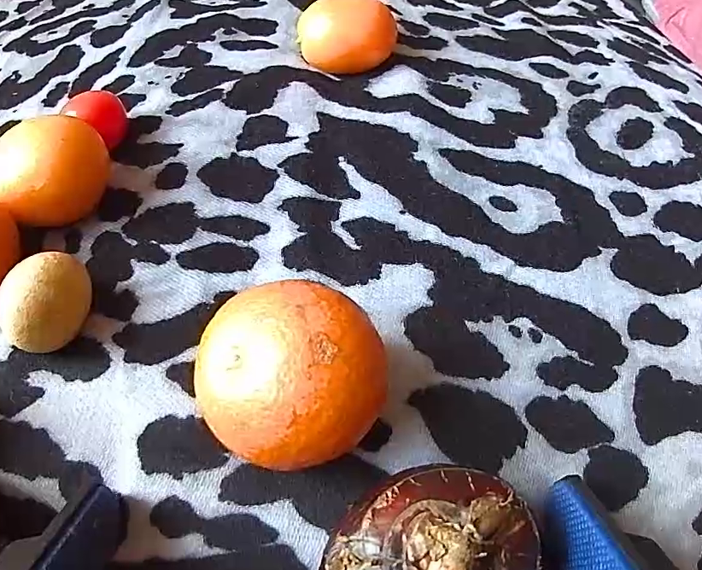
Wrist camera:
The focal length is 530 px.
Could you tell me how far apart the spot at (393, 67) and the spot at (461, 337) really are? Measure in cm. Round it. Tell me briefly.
Taking depth into account, the spot at (393, 67) and the spot at (461, 337) are 13 centimeters apart.
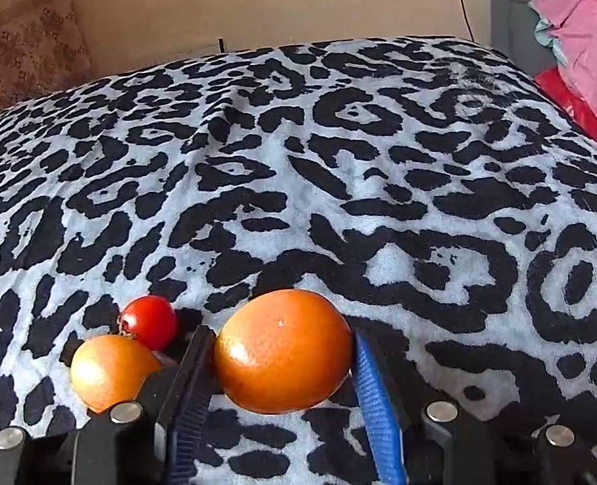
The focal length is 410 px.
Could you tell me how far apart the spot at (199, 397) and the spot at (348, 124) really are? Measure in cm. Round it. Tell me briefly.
Taking depth into account, the spot at (199, 397) and the spot at (348, 124) are 24 centimeters apart.
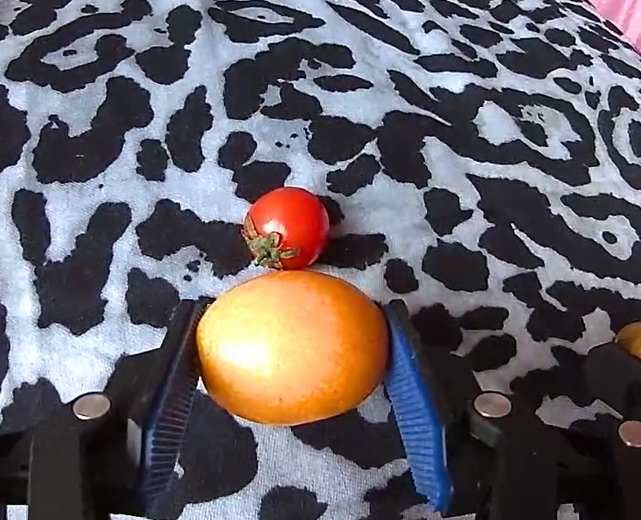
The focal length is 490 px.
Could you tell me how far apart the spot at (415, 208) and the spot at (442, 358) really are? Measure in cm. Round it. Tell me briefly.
Taking depth into account, the spot at (415, 208) and the spot at (442, 358) are 9 centimeters apart.
